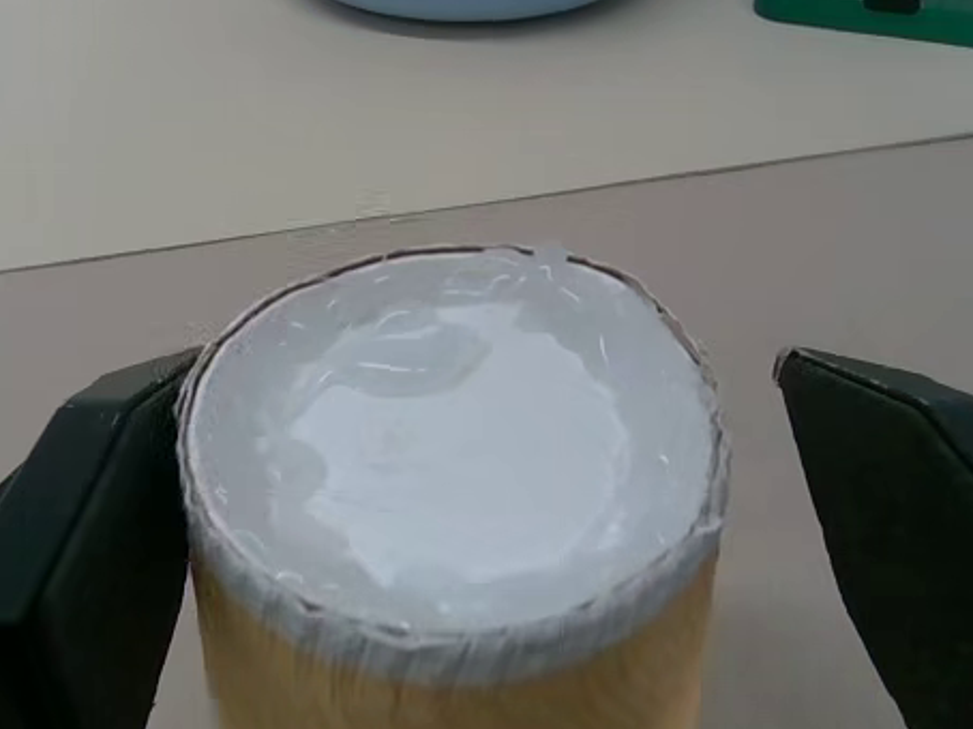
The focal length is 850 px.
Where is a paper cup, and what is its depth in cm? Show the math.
Location: (455, 451)
Endpoints: (193, 540), (716, 540)
Span in the image = 716 - 193 = 523 px
Physical span ≈ 4.4 cm
Distance = focal length * physical span / span in the image = 850 * 4.4 / 523 = 7.2 cm
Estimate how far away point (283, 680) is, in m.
0.07
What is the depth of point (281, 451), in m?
0.08
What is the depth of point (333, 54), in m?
0.35
